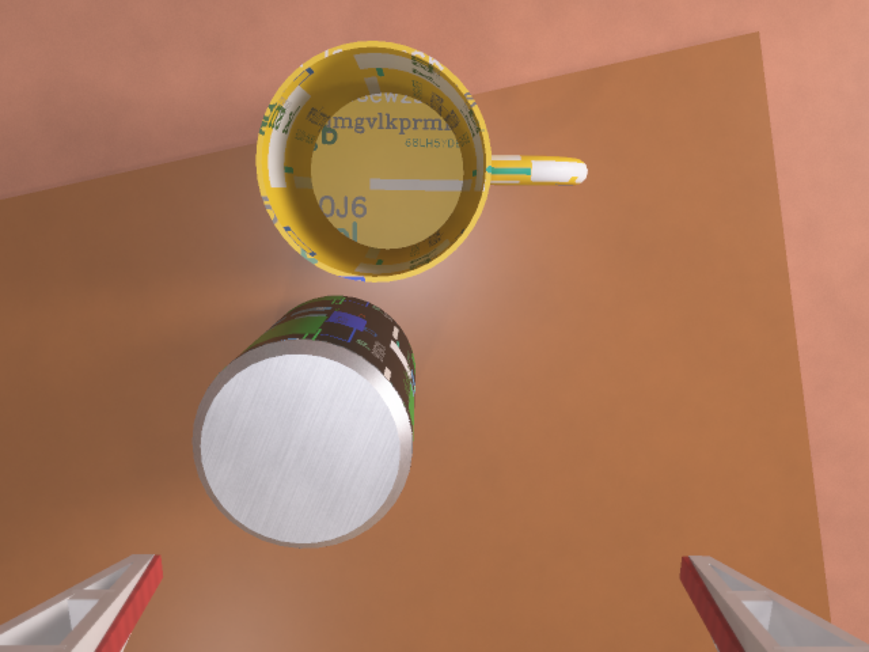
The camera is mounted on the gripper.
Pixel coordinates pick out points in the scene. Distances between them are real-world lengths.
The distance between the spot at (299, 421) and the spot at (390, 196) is 132 millimeters.
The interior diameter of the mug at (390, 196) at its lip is 75 millimeters.
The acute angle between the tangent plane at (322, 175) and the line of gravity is 90 degrees.
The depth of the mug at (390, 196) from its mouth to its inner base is 88 millimeters.
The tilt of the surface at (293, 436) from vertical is 90 degrees.
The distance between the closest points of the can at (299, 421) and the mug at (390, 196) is 20 millimeters.
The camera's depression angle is 79 degrees.
